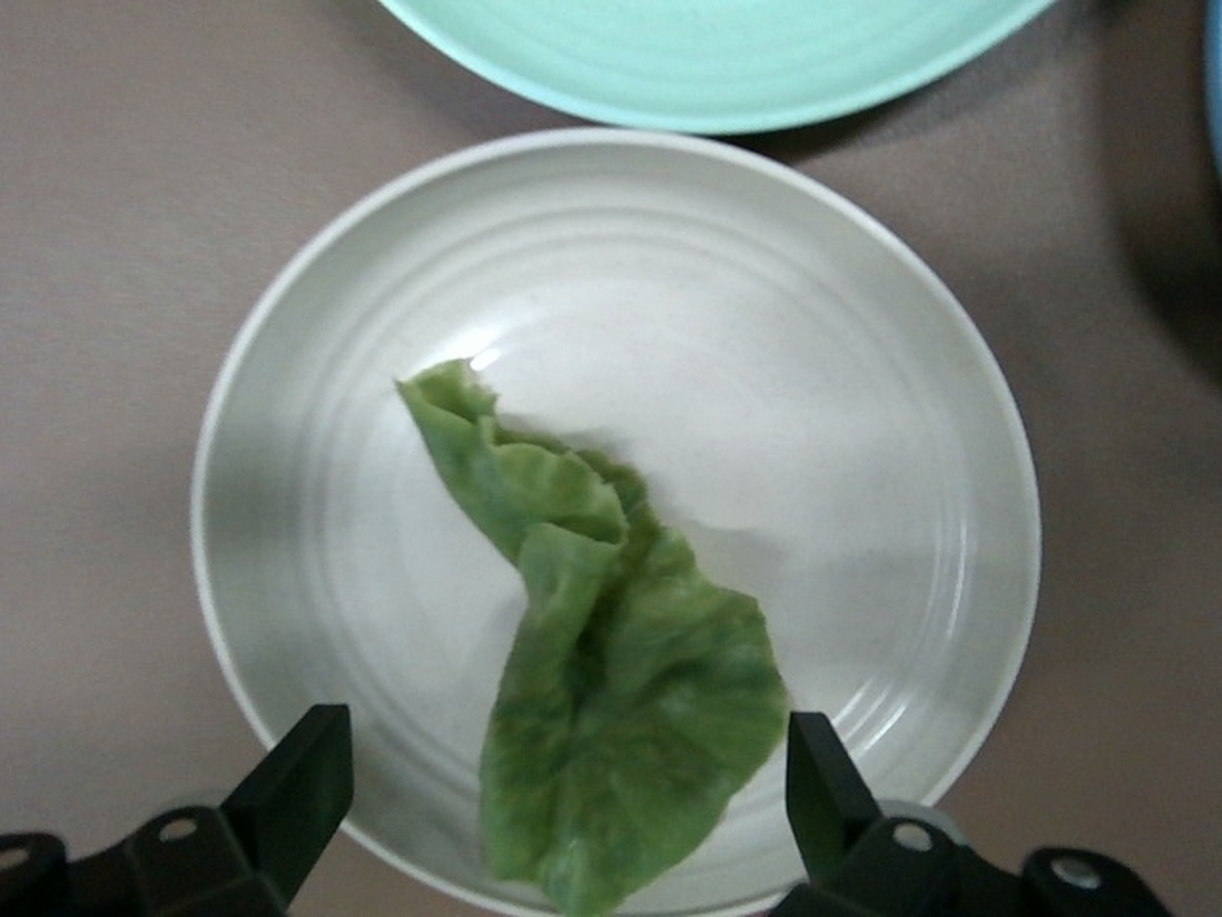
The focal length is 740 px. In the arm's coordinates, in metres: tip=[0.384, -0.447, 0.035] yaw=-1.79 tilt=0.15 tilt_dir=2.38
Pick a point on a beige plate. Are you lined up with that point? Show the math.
Beige plate: pixel (841, 419)
Spot straight below the gripper: (581, 700)
Gap right in the image: about 0.062 m
Gap up in the image: about 0.068 m
Image right, in the arm's axes = (cos(yaw), sin(yaw)) = (cos(-1.79), sin(-1.79)) = (-0.217, -0.976)
Image up, in the arm's axes = (-sin(yaw), cos(yaw)) = (0.976, -0.217)
Move = gap right * image right + gap up * image up = 0.062 * (-0.217, -0.976) + 0.068 * (0.976, -0.217) = (0.053, -0.075) m
Target = tip + move = (0.384, -0.447) + (0.053, -0.075) = (0.437, -0.522) m
Length of the move = sqrt(0.053^2 + (-0.075)^2) = 0.092 m
Lined up (within 0.02 m)? 0.092 >= 0.02, so no
